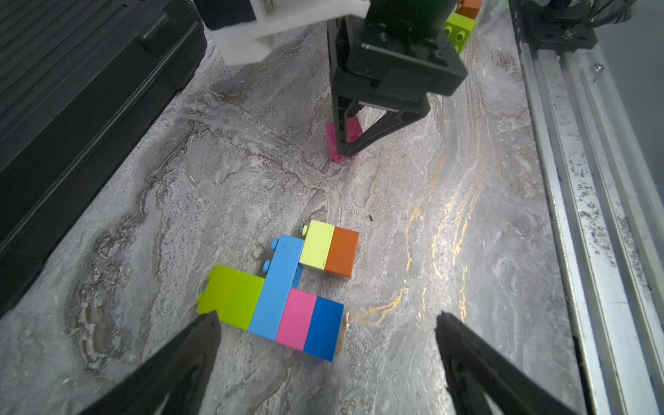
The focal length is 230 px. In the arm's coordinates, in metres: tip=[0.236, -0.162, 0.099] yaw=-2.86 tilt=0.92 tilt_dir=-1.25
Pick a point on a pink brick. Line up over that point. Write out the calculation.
Pink brick: at (296, 319)
Where the gripper would land: (332, 323)
Error right in the image ≈ -0.024 m
Error up in the image ≈ 0.002 m
Image right, in the arm's axes = (cos(yaw), sin(yaw)) = (cos(-2.86), sin(-2.86)) = (-0.961, -0.278)
Image up, in the arm's axes = (-sin(yaw), cos(yaw)) = (0.278, -0.961)
Move = error right × image right + error up × image up = -0.024 × (-0.961, -0.278) + 0.002 × (0.278, -0.961) = (0.024, 0.005) m
Target = tip + move = (0.236, -0.162) + (0.024, 0.005) = (0.260, -0.157) m
Length of the move = √(0.024² + 0.005²) = 0.025 m
Lined up to begin with (within 0.02 m)? 0.025 ≥ 0.02, so no
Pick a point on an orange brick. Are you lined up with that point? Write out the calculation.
Orange brick: at (340, 263)
Where the gripper would land: (332, 323)
Error right in the image ≈ 0.005 m
Error up in the image ≈ 0.035 m
Image right, in the arm's axes = (cos(yaw), sin(yaw)) = (cos(-2.86), sin(-2.86)) = (-0.961, -0.278)
Image up, in the arm's axes = (-sin(yaw), cos(yaw)) = (0.278, -0.961)
Move = error right × image right + error up × image up = 0.005 × (-0.961, -0.278) + 0.035 × (0.278, -0.961) = (0.005, -0.035) m
Target = tip + move = (0.236, -0.162) + (0.005, -0.035) = (0.241, -0.197) m
Length of the move = √(0.005² + (-0.035)²) = 0.035 m
Lined up (within 0.02 m)? 0.035 ≥ 0.02, so no
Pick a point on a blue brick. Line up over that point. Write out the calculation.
Blue brick: at (284, 264)
Where the gripper would land: (332, 323)
Error right in the image ≈ -0.034 m
Error up in the image ≈ 0.035 m
Image right, in the arm's axes = (cos(yaw), sin(yaw)) = (cos(-2.86), sin(-2.86)) = (-0.961, -0.278)
Image up, in the arm's axes = (-sin(yaw), cos(yaw)) = (0.278, -0.961)
Move = error right × image right + error up × image up = -0.034 × (-0.961, -0.278) + 0.035 × (0.278, -0.961) = (0.042, -0.024) m
Target = tip + move = (0.236, -0.162) + (0.042, -0.024) = (0.278, -0.186) m
Length of the move = √(0.042² + (-0.024)²) = 0.048 m
Lined up to begin with (within 0.02 m)? 0.048 ≥ 0.02, so no
